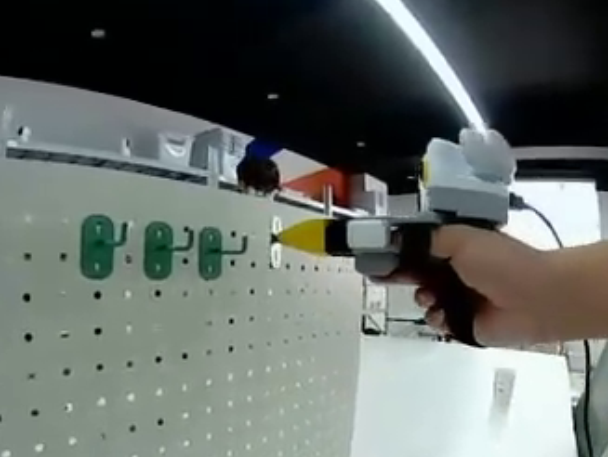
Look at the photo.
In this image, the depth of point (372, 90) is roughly 3.55 metres.
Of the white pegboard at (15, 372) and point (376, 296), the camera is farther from point (376, 296).
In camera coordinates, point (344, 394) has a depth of 0.49 metres.
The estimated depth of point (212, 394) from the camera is 0.31 metres.
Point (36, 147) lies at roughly 1.84 metres from the camera.
